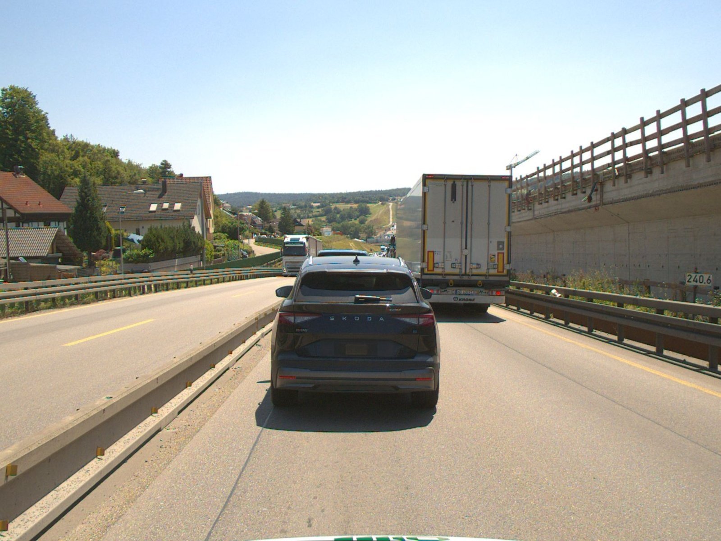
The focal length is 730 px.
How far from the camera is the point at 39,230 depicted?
59816 mm

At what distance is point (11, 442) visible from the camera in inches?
249

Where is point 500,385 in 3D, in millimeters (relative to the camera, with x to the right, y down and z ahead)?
(1844, 1432, 9574)

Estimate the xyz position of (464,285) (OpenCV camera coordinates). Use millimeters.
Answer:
(3470, 469, 24313)

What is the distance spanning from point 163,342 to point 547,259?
1072 inches

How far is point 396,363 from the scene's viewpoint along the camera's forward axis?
6944 mm

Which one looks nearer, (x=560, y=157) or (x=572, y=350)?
(x=572, y=350)

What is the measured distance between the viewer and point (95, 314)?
847 inches

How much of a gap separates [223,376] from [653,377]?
6100 mm

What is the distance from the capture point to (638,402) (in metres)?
8.38

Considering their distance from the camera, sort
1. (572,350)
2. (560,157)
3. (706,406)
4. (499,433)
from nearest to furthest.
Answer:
1. (499,433)
2. (706,406)
3. (572,350)
4. (560,157)

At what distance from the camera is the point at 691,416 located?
25.0 feet

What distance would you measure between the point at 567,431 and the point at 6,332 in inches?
537

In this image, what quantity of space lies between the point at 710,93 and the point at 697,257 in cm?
527

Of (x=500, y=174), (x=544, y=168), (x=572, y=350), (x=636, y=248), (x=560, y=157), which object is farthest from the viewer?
(x=544, y=168)

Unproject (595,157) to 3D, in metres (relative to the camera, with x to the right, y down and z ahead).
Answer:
(8.49, -3.91, 26.44)

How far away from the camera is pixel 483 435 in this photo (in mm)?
6757

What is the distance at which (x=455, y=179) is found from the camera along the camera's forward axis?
20.7 meters

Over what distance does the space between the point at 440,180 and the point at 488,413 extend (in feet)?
44.2

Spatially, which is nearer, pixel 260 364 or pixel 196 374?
pixel 196 374

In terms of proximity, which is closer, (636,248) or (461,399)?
(461,399)

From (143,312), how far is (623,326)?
14.0m

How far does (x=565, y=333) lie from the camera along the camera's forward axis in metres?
16.9
